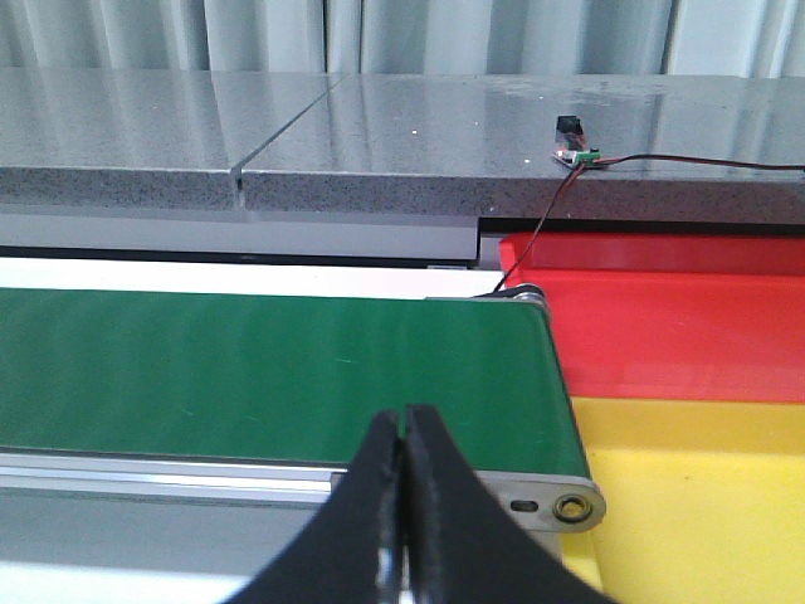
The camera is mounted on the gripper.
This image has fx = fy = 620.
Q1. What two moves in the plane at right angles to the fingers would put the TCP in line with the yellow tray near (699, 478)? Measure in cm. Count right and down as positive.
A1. [+16.4, +15.1]

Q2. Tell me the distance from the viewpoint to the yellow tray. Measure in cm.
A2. 34.9

